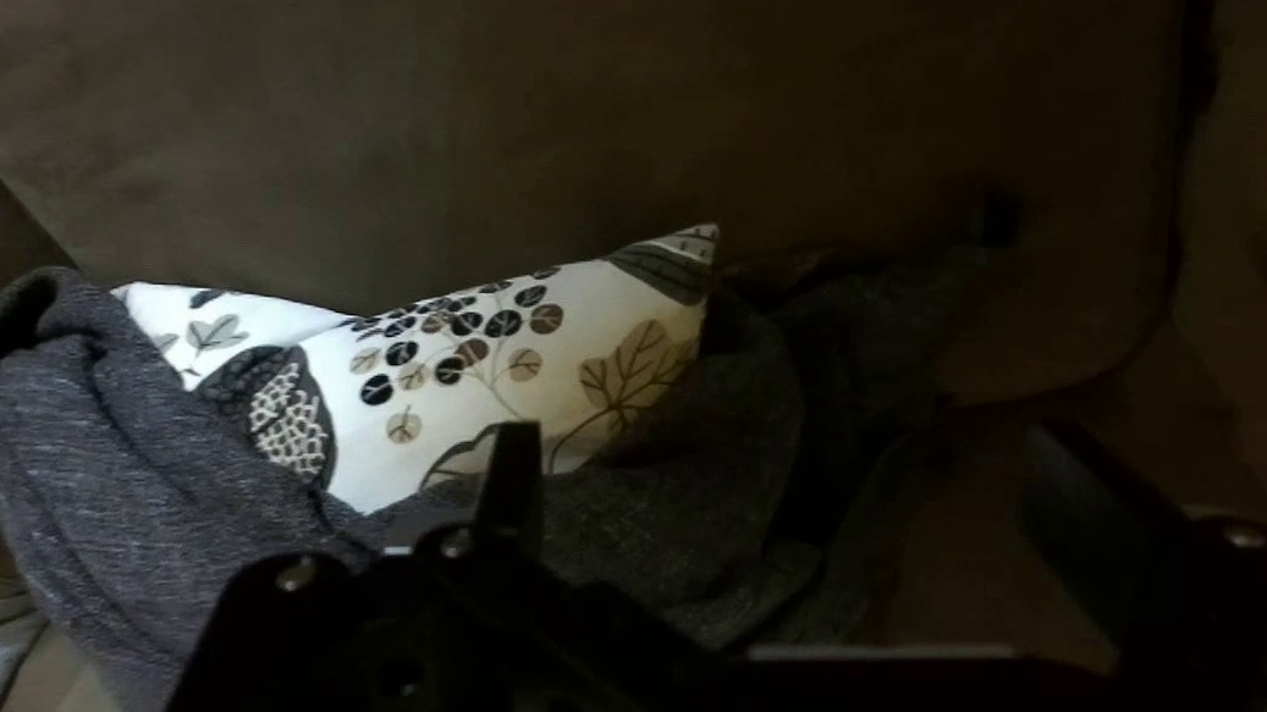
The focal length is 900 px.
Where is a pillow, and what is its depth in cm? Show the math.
Pixel: (370, 398)
Endpoints: (213, 401), (696, 352)
Size in the image = √((696 - 213)² + (401 - 352)²) = 485 px
True size ≈ 30.7 cm
Depth = focal length · true size / size in the image = 900 · 30.7 / 485 = 57.0 cm
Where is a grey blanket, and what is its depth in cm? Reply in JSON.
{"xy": [142, 504], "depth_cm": 55.0}
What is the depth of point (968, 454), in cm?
70.0
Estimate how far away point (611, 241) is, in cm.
61.6
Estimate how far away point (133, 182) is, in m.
0.594
